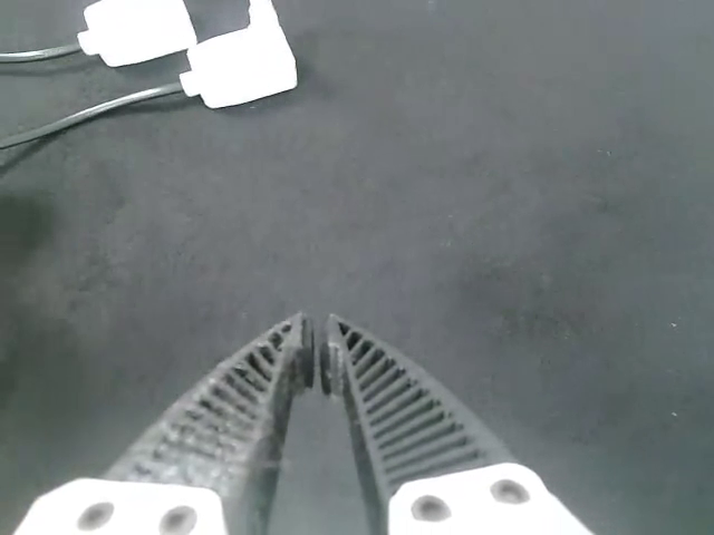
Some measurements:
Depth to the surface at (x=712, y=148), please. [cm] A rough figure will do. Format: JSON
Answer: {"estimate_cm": 25}
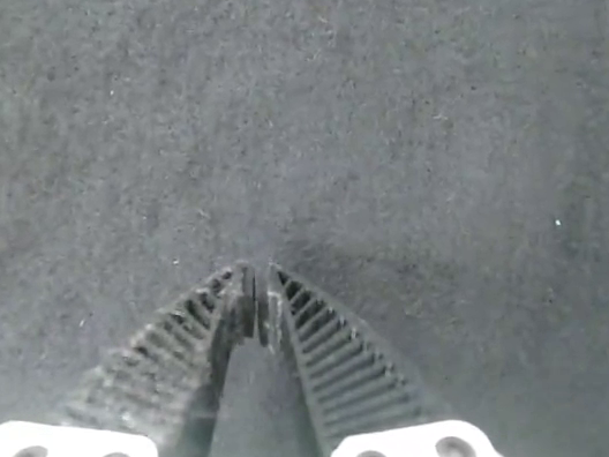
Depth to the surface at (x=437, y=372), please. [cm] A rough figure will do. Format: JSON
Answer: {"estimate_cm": 14}
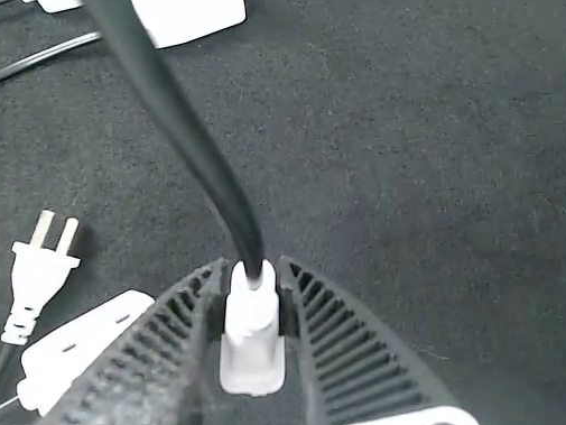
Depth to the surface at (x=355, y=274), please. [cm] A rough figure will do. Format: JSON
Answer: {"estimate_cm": 20}
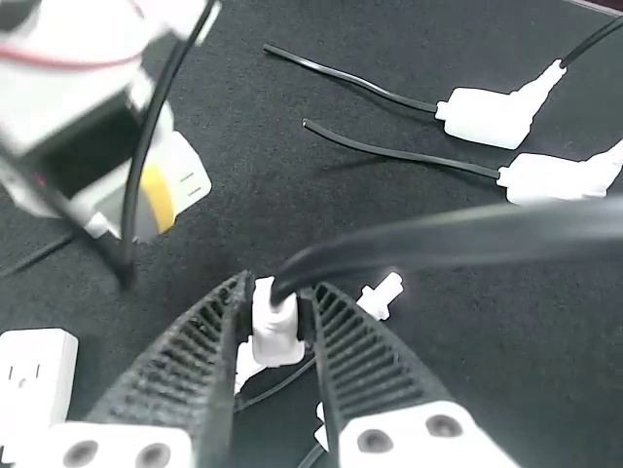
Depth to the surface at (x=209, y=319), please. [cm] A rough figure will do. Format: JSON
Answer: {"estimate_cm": 11}
